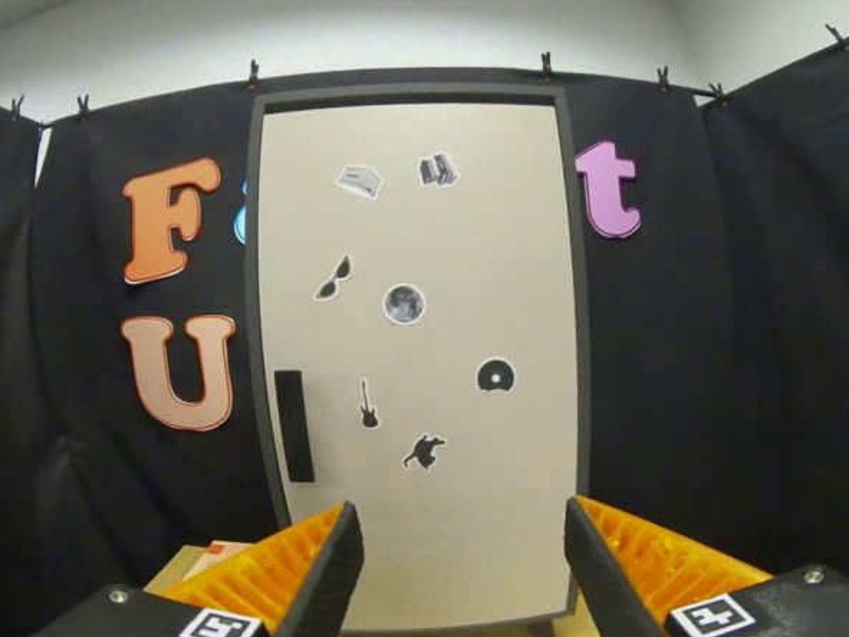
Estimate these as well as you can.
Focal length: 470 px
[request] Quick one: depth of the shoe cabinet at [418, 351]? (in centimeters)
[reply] Maybe 44.0cm.
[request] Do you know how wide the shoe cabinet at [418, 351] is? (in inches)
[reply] I'd estimate 12.6in.
